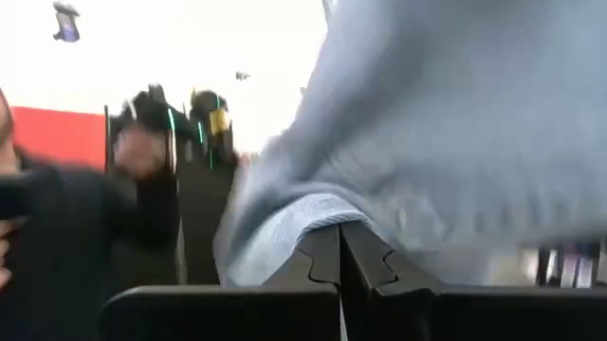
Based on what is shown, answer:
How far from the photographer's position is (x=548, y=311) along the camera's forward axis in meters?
0.034

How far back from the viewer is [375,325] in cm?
6.2

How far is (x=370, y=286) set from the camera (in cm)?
6.2

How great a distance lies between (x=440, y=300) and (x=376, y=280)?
0.025 meters

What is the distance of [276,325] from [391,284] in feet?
0.102

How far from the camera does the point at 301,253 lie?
72mm

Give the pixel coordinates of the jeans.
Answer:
(303,213)

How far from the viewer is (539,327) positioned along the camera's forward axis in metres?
0.035

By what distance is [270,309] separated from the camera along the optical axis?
0.034 m

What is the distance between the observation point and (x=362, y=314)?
2.73 inches

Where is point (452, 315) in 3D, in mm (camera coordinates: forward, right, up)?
(35, 17, -17)

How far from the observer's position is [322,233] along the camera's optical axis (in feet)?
0.275

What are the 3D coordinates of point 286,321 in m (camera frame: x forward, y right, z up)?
(0.034, -0.002, -0.017)
